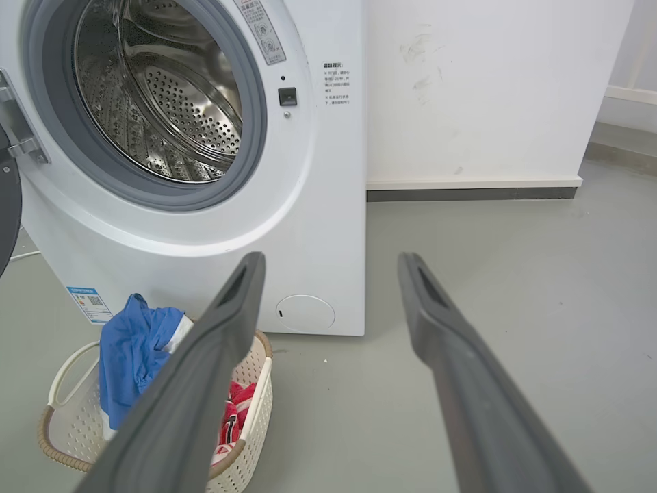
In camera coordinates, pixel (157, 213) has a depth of 56.1 centimeters.
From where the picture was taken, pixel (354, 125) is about 42.3 centimeters away.
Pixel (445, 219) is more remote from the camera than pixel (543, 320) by 32.5 centimeters.
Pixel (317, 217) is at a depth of 51.1 centimeters.
